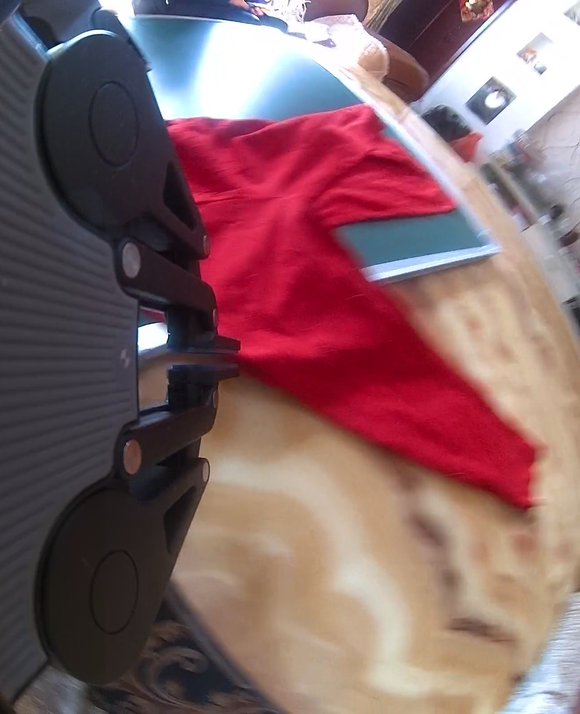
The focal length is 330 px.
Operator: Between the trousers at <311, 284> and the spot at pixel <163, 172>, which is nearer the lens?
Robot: spot at pixel <163, 172>
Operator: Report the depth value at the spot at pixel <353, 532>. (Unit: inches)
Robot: 7.8
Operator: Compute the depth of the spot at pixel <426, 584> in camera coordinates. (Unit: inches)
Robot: 8.1
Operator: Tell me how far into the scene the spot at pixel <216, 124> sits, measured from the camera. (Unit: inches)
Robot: 10.0
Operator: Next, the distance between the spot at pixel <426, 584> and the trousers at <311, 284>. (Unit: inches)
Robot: 9.7
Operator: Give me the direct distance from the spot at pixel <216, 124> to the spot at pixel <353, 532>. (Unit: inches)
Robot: 14.3
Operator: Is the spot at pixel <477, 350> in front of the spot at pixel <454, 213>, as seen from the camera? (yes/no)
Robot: yes
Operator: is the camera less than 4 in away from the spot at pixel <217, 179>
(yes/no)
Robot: no
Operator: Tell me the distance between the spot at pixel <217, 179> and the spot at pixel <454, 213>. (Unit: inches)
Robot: 14.9
